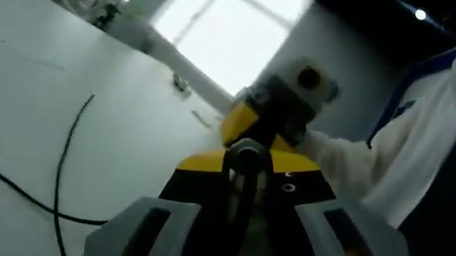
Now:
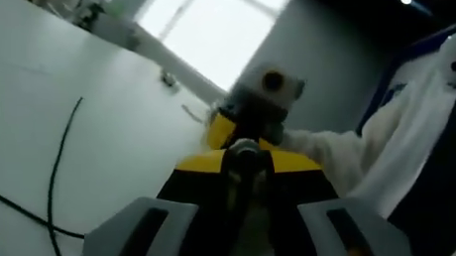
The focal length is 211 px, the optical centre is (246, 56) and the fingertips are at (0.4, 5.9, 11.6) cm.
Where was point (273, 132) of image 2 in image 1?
[292, 132]
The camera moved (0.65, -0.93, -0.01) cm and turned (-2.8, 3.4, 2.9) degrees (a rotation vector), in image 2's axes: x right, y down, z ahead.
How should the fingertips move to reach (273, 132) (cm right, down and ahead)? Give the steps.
In image 1: (292, 132)
Lens distortion: too large to triangulate
Depth: about 22.0 cm
Right of the camera: about 3.0 cm
Down from the camera: about 8.4 cm
From the fingertips = (right, down, depth) - fingertips = (3.0, 8.4, 22.0) - (0.4, 5.9, 11.6) = (2.6, 2.5, 10.4) cm
Is that point where the fingertips would close? no
